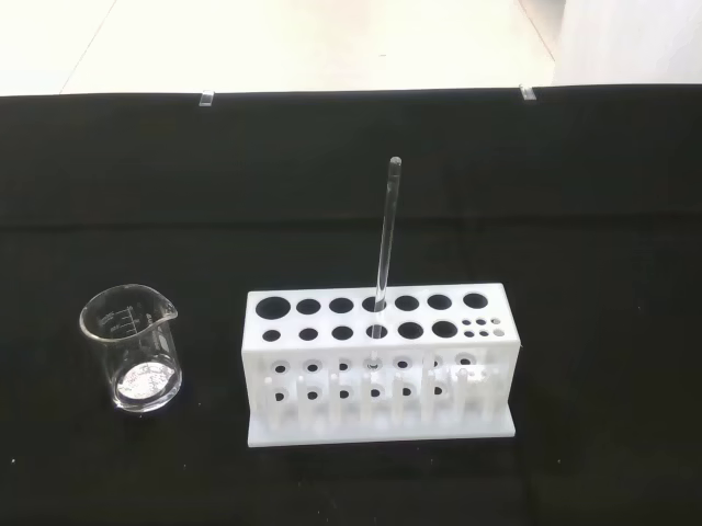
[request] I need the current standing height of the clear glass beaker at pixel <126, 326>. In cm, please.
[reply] 9.3
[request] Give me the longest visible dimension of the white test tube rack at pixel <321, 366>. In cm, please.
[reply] 22.6
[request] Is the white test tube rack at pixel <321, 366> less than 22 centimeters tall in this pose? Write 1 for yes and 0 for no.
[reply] 1
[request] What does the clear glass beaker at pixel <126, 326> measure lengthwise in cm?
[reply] 11.5
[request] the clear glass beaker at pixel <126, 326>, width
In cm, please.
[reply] 6.7
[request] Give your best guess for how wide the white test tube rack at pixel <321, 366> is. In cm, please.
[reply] 11.0
